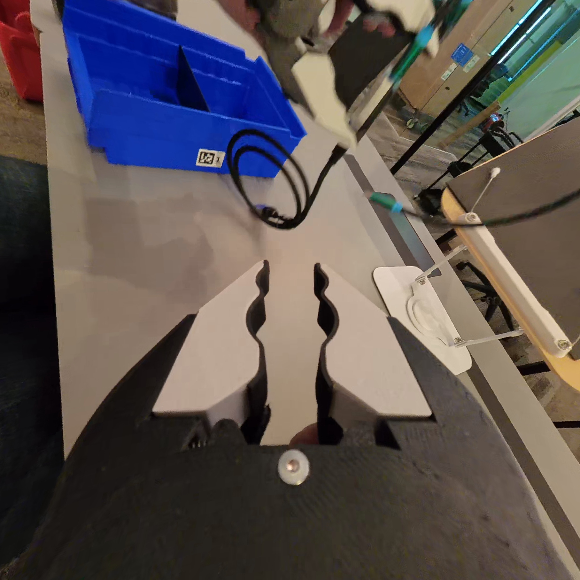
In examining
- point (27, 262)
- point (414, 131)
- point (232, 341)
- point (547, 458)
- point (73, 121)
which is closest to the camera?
point (232, 341)

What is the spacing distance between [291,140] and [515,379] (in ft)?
2.15

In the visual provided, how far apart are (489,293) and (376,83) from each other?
215.9 cm

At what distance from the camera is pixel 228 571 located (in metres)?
0.04

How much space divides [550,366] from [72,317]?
542 millimetres

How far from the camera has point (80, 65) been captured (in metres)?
0.35

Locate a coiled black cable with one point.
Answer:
(267, 182)

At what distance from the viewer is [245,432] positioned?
0.884 feet

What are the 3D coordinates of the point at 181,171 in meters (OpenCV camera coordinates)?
(-0.168, -0.182, 0.399)

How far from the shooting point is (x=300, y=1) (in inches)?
6.69

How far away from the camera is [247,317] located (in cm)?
9.4

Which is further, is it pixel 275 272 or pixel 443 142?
pixel 443 142

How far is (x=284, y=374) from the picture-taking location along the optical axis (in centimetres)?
32.0

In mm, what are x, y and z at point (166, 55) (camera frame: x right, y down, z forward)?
(-202, -383, 424)

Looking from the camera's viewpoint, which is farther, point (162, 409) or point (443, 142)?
point (443, 142)

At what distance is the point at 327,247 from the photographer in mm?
469

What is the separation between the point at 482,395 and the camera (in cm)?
46.8

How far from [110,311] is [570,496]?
2.539 feet

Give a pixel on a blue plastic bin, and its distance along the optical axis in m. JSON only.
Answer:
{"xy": [171, 92], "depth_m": 0.466}
